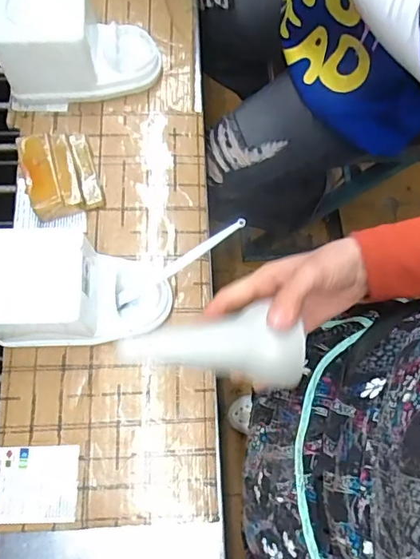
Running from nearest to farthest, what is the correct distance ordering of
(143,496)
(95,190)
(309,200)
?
(143,496)
(95,190)
(309,200)

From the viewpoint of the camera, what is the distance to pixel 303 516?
1.144 ft

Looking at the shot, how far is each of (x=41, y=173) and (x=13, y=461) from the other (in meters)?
0.325

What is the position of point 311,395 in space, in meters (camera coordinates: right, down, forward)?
(0.083, 0.095, 0.384)

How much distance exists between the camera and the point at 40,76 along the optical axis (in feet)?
2.004

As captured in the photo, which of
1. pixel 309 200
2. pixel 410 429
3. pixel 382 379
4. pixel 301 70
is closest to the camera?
pixel 410 429

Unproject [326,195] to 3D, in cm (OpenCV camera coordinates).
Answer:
(27.6, -19.8, 114.6)

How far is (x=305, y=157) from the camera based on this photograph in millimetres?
824

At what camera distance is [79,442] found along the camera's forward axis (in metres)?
0.511

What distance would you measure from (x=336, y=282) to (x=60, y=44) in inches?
16.82

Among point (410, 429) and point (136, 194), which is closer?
point (410, 429)

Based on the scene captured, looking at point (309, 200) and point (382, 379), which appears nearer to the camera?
point (382, 379)

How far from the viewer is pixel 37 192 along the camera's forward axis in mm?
565

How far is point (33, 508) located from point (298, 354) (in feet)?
1.126

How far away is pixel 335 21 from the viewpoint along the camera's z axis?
710 millimetres

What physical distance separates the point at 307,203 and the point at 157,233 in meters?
0.570

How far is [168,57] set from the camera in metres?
0.680

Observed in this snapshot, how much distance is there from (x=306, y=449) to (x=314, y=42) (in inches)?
25.05

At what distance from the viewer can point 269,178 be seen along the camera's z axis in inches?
33.43

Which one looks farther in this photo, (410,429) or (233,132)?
(233,132)

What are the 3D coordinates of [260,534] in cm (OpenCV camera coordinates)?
(4.6, 23.0, 41.9)

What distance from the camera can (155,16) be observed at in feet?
2.312

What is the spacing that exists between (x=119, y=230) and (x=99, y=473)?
28.2cm
